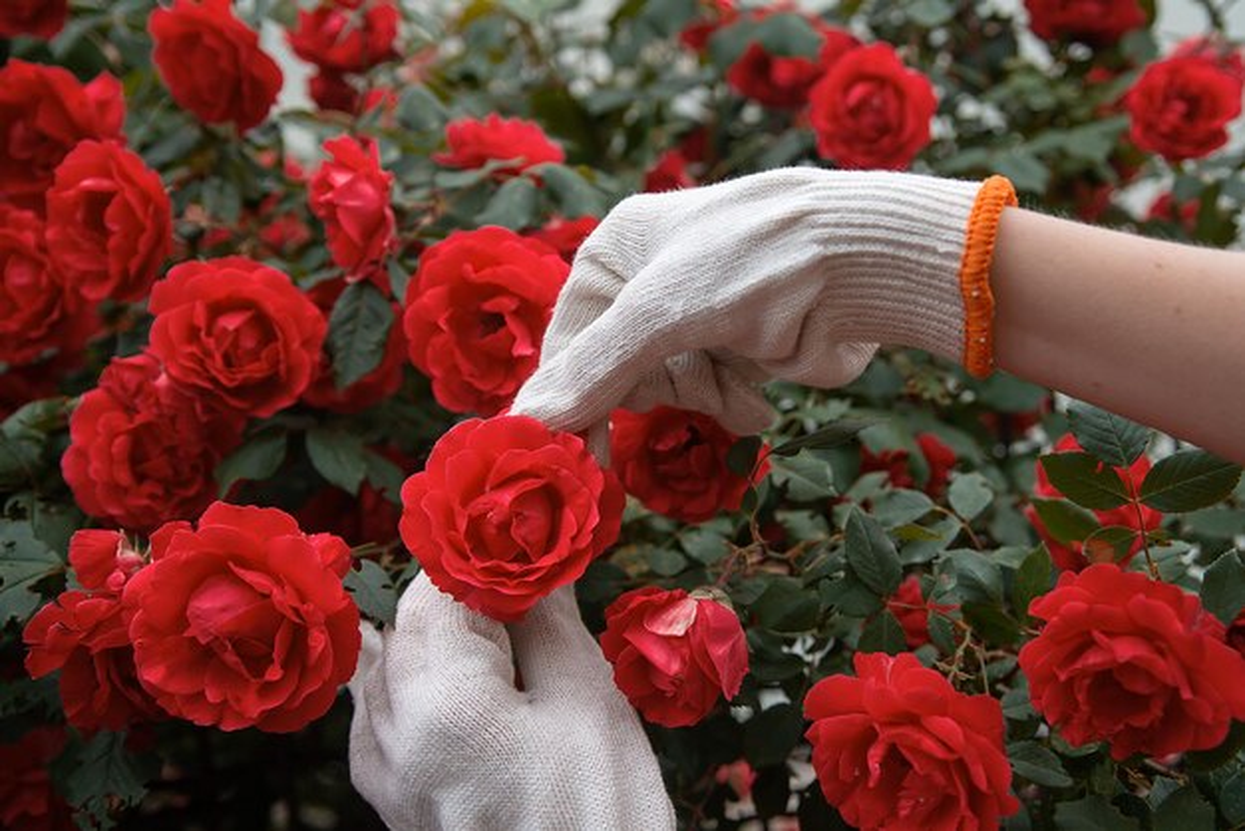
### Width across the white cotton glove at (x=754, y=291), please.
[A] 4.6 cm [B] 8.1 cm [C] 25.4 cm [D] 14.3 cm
[B] 8.1 cm

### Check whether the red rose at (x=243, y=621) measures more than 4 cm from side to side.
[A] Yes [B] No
[A] Yes

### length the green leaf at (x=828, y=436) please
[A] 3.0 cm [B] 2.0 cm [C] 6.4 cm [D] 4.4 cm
[D] 4.4 cm

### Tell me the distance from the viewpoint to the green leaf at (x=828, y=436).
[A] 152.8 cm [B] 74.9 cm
[B] 74.9 cm

